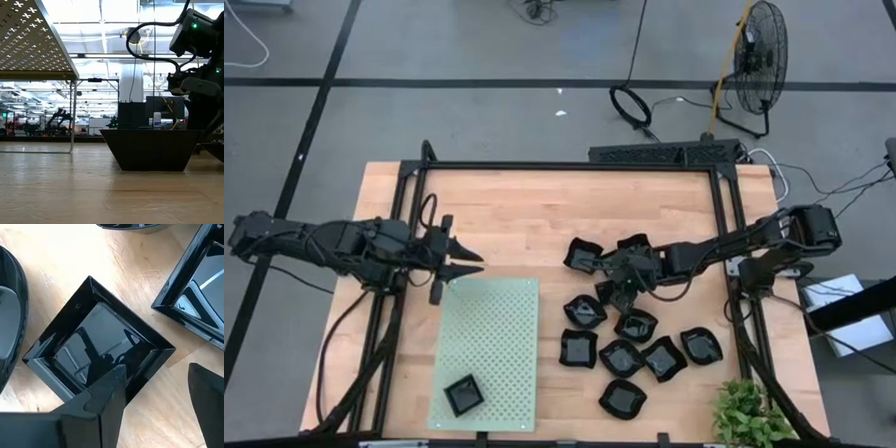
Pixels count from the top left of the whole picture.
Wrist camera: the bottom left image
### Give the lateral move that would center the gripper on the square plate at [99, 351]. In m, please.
Left by 0.033m.

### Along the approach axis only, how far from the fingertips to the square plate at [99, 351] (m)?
0.016m.

